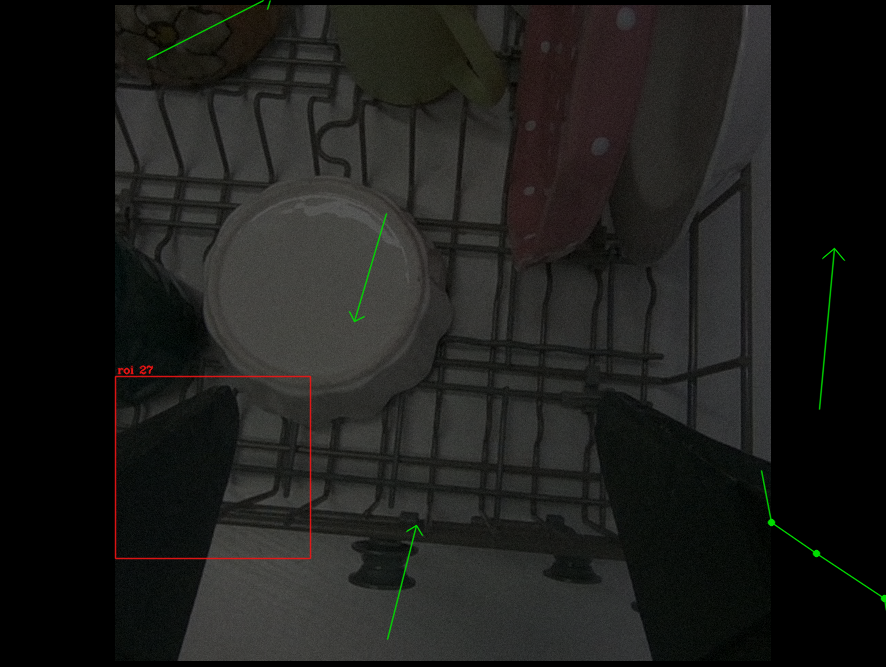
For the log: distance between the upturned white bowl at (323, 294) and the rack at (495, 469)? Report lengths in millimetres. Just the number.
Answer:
137
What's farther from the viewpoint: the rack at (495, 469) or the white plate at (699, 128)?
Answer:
rack
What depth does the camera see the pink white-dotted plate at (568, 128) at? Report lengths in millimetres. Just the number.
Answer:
203
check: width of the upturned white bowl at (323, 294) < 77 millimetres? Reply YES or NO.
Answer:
NO
